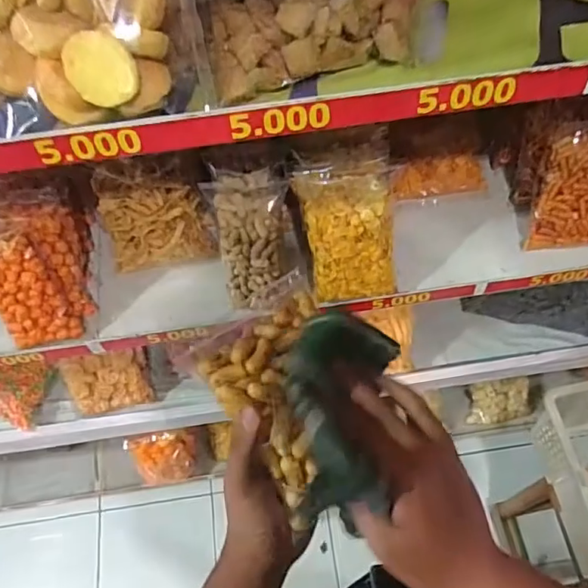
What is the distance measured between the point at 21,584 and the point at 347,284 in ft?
4.264

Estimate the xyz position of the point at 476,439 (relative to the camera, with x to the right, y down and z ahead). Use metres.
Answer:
(0.468, 0.373, 1.340)

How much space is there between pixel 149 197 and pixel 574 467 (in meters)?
0.756

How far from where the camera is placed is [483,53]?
443 millimetres

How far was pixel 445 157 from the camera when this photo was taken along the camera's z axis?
0.722 m

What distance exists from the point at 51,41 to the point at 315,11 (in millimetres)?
182

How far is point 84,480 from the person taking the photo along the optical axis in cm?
125.4

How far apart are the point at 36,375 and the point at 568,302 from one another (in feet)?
2.957

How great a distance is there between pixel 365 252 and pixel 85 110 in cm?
33.0

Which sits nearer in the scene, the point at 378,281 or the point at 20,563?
the point at 378,281

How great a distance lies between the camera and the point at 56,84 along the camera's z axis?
0.380 metres

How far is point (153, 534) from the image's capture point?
146.5cm

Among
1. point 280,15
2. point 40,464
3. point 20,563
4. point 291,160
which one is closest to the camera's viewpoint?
point 280,15

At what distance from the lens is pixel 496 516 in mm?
1316

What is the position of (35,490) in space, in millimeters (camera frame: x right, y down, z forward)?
(-605, 461, 1253)

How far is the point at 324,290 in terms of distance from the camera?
0.652m

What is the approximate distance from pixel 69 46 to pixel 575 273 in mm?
595

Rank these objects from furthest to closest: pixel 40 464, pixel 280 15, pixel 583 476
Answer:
pixel 40 464 > pixel 583 476 > pixel 280 15

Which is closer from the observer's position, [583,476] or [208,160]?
[208,160]

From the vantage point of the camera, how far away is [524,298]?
90.6 centimetres

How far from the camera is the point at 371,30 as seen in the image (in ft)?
1.377

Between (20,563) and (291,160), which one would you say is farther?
(20,563)

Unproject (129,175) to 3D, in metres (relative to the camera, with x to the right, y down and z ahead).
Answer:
(-0.186, -0.134, 0.633)
